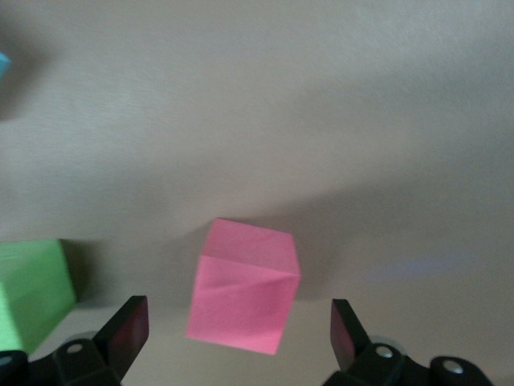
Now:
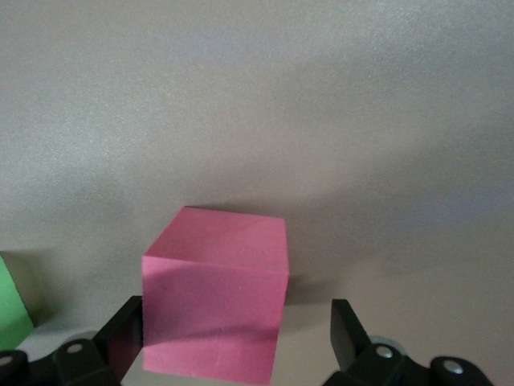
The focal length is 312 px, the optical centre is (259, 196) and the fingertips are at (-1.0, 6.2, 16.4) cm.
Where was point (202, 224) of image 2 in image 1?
[235, 234]
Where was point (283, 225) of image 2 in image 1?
[292, 239]
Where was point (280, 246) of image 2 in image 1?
[292, 255]
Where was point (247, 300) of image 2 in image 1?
[269, 292]
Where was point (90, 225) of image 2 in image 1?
[135, 220]
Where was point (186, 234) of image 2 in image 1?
[225, 241]
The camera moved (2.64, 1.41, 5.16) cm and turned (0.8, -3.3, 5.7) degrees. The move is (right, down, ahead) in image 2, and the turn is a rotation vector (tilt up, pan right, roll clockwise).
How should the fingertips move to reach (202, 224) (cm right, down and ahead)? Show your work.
In image 1: (235, 234)
Lens distortion: small
Corrected for the turn = (235, 234) rotated by (-0.8, 3.3, -5.7) degrees = (257, 240)
Disparity in x = 257 − 202 = 55 px
Pixels from centre = 257 − 259 = -2 px
Depth = (focal length × move right − pixels from centre × move ahead) / disparity = (312 × 2.64 − (-2) × 5.16) / 55 = (823.68 − (-10.32)) / 55 = 834 / 55 = 15.2 cm
Right of the camera = (x − centre x) × depth / focal length = (202 − 259) × 15.2 / 312 = -2.8 cm
Down from the camera = (y − centre y) × depth / focal length = (224 − 196) × 15.2 / 312 = 1.4 cm
Offset = (right, down, depth) − fingertips = (-2.8, 1.4, 15.2) − (-1.0, 6.2, 16.4) = (-1.8, -4.8, -1.2) cm
Would the fingertips close on that exact spot? no
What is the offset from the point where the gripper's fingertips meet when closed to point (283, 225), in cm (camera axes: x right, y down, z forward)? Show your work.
In image 1: (292, 239)
Lens distortion: small
Corrected for the turn = (292, 239) rotated by (-0.8, 3.3, -5.7) degrees = (315, 239)
Disparity in x = 315 − 283 = 32 px
Pixels from centre = 315 − 259 = 56 px
Depth = (focal length × move right − pixels from centre × move ahead) / disparity = (312 × 2.64 − 56 × 5.16) / 32 = (823.68 − 288.96) / 32 = 534.72 / 32 = 16.7 cm
Right of the camera = (x − centre x) × depth / focal length = (283 − 259) × 16.7 / 312 = 1.3 cm
Down from the camera = (y − centre y) × depth / focal length = (225 − 196) × 16.7 / 312 = 1.6 cm
Offset = (right, down, depth) − fingertips = (1.3, 1.6, 16.7) − (-1.0, 6.2, 16.4) = (2.3, -4.6, 0.3) cm
Would the fingertips close on that exact spot? no
